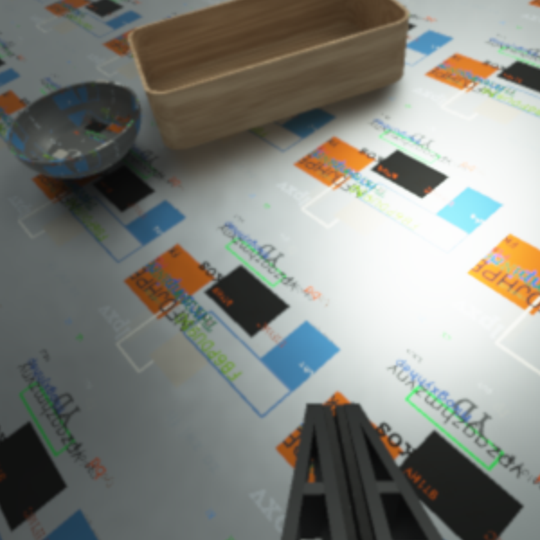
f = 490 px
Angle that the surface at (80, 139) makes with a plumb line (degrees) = 90
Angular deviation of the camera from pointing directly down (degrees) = 39
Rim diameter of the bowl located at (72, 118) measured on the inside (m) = 0.102
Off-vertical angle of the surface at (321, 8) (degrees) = 0
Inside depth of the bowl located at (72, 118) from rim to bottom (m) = 0.028
